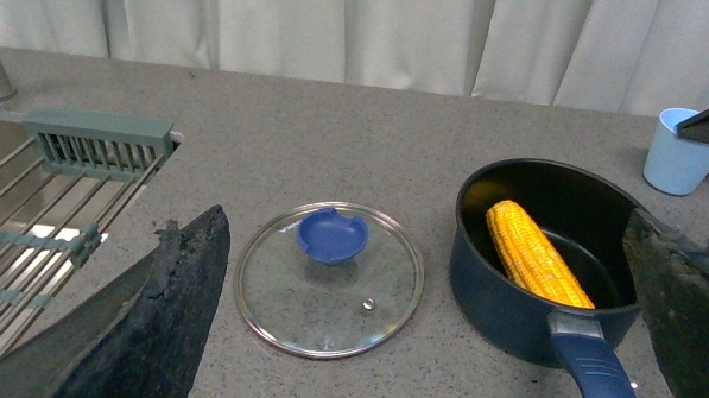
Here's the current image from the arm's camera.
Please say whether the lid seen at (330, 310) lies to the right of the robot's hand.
No.
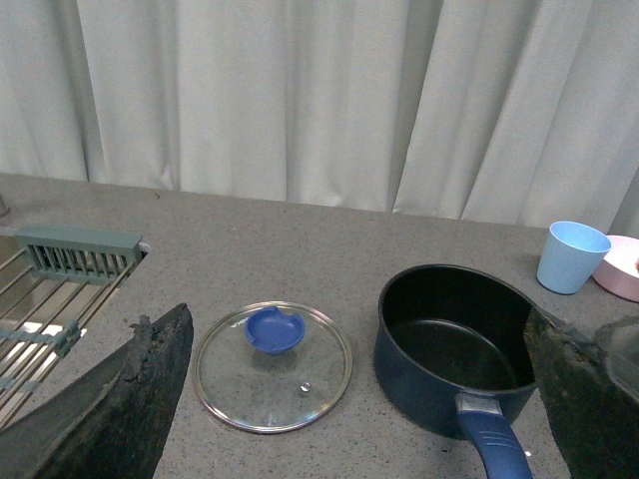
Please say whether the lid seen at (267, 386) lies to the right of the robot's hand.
No.
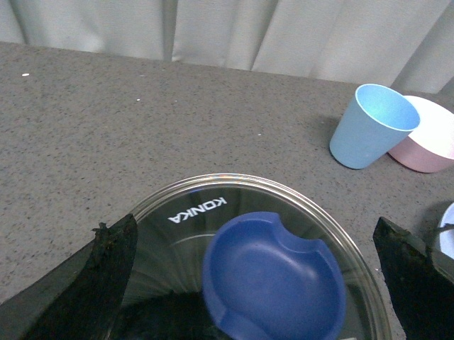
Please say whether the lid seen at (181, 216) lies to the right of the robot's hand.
No.
